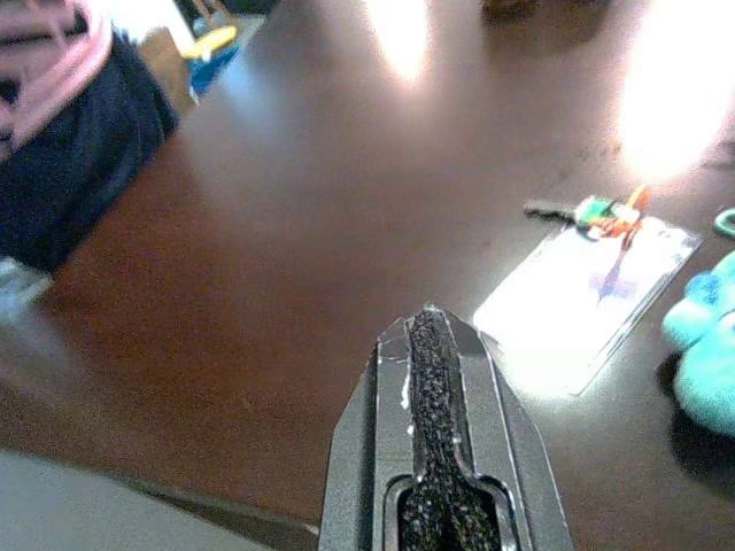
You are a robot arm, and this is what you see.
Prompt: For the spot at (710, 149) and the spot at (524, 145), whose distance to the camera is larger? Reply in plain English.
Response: My answer is the spot at (524, 145).

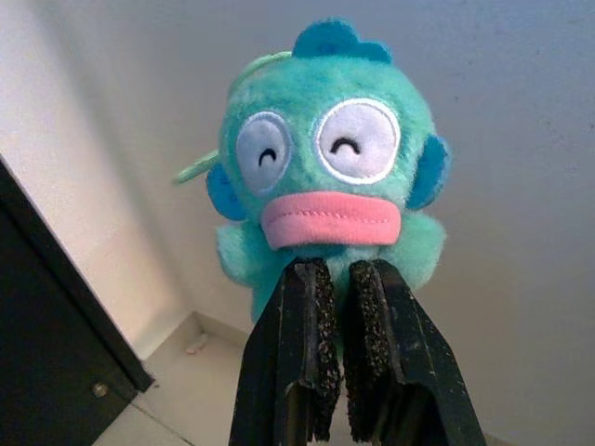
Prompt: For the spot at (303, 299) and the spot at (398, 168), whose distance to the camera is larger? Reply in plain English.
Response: My answer is the spot at (398, 168).

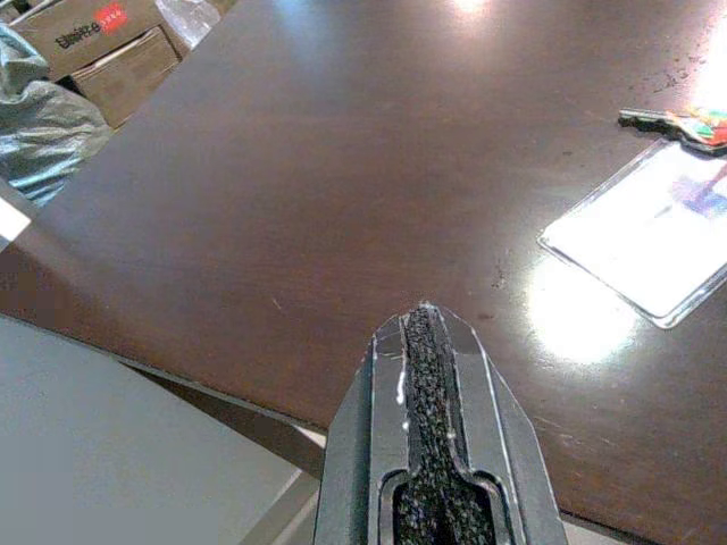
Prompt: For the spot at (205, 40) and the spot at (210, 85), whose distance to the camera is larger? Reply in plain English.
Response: My answer is the spot at (205, 40).

